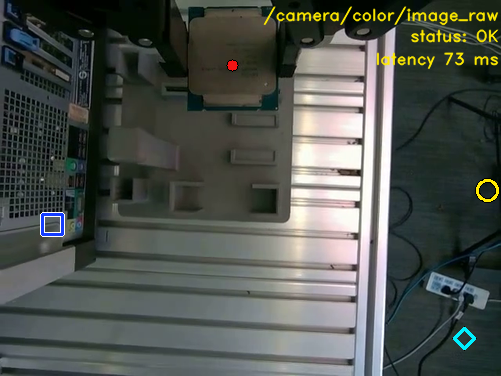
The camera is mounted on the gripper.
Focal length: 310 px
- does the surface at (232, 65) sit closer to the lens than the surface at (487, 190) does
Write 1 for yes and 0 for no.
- 1
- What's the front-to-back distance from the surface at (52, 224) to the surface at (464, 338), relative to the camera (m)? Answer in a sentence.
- From the camera, the surface at (464, 338) is more distant than the surface at (52, 224) by 0.882 m.
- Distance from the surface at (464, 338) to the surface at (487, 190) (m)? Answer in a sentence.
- In the real scene, the surface at (487, 190) and the surface at (464, 338) are separated by 0.589 m, point to point.
